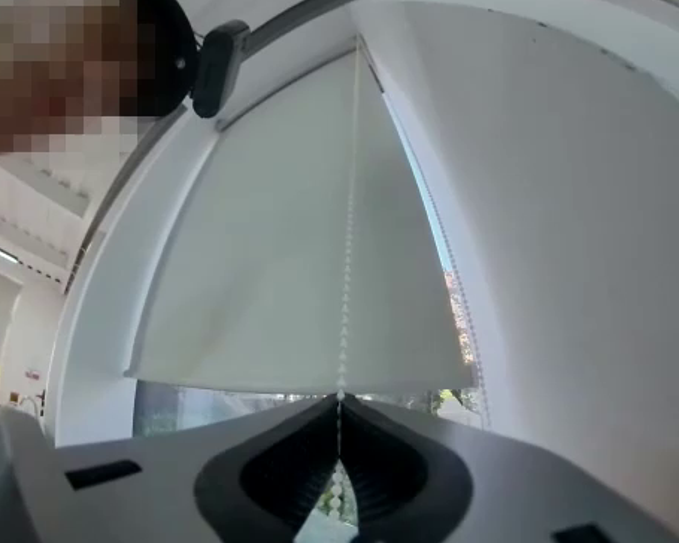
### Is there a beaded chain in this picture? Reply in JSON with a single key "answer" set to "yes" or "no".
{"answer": "yes"}

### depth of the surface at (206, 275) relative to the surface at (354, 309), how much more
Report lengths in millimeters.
174

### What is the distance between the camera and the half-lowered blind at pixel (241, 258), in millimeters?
386

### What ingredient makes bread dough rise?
Yeast

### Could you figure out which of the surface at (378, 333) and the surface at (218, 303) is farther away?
surface at (218, 303)

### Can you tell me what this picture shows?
A gripper with dark fingertips is at a beaded cord in front of a window with a pale roller blind pulled most of the way down, next to a plain light wall.

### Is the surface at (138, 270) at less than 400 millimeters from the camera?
no

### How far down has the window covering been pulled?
Most of the way down

